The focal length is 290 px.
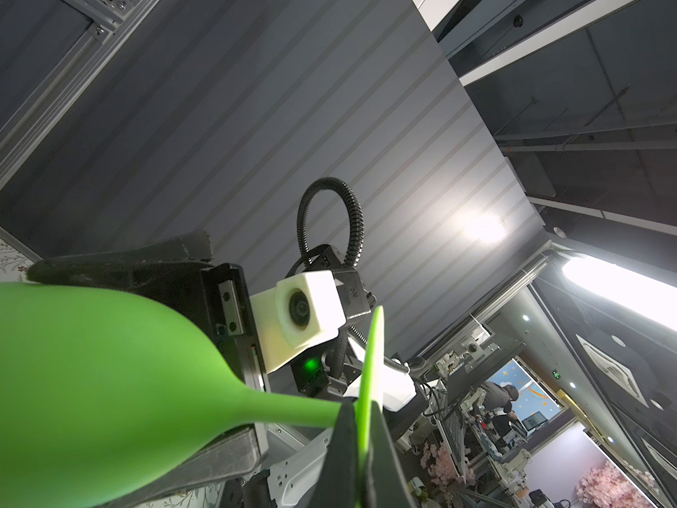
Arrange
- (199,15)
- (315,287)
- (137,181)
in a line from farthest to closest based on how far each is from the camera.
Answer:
(137,181), (199,15), (315,287)

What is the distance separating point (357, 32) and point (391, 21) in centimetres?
7.7

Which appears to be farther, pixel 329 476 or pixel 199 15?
pixel 199 15

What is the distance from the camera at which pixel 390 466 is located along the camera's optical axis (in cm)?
6.5

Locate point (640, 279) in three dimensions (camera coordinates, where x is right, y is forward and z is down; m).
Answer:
(0.606, 0.532, 0.048)

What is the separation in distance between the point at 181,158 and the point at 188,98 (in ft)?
0.386

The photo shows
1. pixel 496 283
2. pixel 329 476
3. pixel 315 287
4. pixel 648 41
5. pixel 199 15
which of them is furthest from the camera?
pixel 648 41

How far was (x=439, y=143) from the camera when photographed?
67.8cm

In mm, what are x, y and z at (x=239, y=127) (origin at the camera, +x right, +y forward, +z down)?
(-215, 645, -260)

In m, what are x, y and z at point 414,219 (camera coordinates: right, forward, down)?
(0.200, 0.728, -0.084)

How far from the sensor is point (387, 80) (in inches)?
24.98

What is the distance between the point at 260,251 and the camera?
0.726 metres

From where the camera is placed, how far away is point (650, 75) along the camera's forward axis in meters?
1.978

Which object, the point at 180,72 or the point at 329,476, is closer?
the point at 329,476

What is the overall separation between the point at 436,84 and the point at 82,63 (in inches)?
28.28

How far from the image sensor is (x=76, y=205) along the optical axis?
0.672m

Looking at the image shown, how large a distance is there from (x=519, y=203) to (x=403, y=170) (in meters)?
0.338

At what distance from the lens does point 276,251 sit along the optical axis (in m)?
0.727

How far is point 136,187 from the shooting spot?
66.8cm

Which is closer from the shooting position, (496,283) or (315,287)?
(315,287)

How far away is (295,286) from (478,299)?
30.84 inches

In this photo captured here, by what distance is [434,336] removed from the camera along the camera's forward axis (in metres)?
0.834

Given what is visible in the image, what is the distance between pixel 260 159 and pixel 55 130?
0.408m
